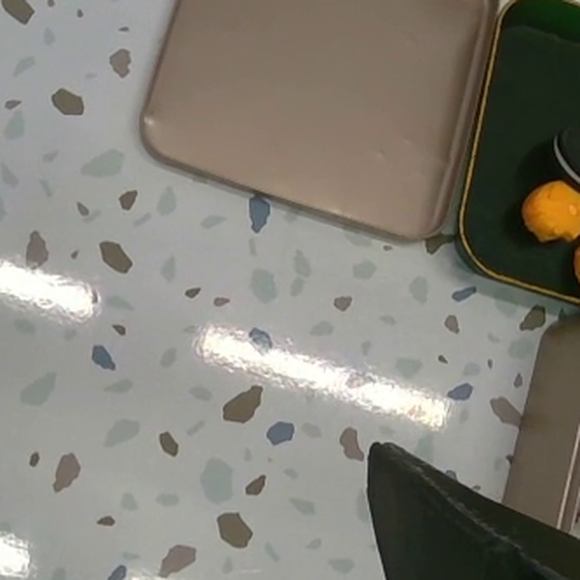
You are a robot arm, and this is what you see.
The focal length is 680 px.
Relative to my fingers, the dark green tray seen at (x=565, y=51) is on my right.
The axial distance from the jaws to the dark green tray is 33.8 cm.
